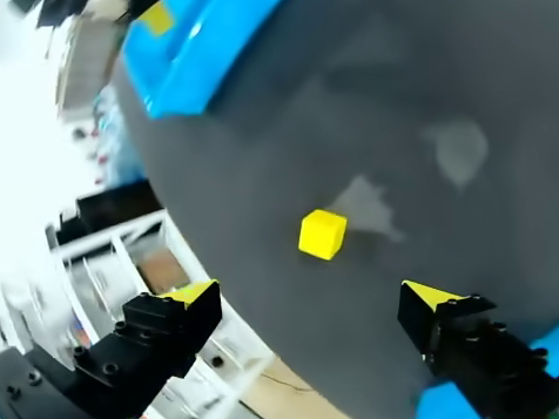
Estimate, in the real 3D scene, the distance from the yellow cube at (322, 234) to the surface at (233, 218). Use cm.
13.3cm
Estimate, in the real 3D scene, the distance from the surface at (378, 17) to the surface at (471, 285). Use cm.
24.9cm
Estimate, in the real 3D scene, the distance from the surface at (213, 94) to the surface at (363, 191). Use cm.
20.5cm
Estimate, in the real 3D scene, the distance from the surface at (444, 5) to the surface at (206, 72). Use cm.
23.4cm
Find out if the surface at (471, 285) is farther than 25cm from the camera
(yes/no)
No
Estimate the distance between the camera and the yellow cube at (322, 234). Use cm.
20.0cm
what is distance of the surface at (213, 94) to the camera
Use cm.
26.6cm
